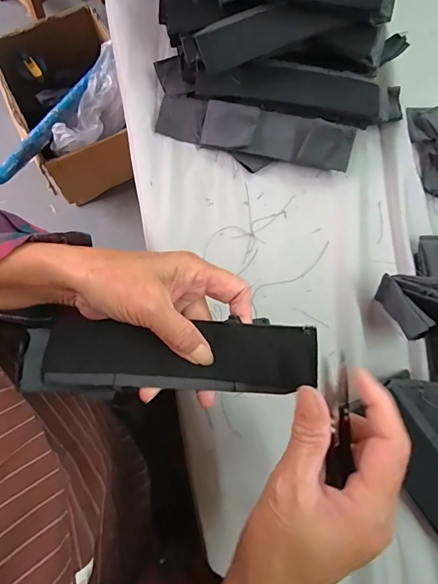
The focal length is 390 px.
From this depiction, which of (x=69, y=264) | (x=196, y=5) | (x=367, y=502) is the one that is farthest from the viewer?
(x=196, y=5)

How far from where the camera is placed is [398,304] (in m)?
0.35

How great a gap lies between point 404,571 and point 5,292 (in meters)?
0.38

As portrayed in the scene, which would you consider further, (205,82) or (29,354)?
(205,82)

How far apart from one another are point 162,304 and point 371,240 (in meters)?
0.25

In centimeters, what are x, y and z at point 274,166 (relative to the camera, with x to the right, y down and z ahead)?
(5.8, -13.7, 39.9)

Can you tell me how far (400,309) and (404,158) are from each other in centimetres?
16.8

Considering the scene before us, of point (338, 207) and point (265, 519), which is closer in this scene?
point (265, 519)

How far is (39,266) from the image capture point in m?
0.26

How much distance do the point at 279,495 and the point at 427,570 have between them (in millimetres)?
218

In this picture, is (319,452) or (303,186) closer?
(319,452)

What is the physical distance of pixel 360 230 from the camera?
0.40 metres

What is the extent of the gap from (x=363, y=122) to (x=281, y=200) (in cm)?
12.0

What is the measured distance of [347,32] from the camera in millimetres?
358

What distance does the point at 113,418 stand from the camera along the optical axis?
397 mm

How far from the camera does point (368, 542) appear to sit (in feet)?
0.71

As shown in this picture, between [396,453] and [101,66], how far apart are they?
3.116 ft

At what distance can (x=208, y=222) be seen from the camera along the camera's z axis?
38.4 cm

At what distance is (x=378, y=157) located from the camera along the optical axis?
412 millimetres

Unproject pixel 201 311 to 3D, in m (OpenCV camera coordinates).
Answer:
(-0.014, 0.009, 0.281)

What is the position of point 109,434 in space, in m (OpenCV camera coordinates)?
(-0.101, 0.123, 0.371)

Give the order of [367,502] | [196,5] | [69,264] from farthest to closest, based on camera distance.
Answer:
[196,5] → [69,264] → [367,502]

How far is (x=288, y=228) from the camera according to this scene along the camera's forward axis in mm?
392
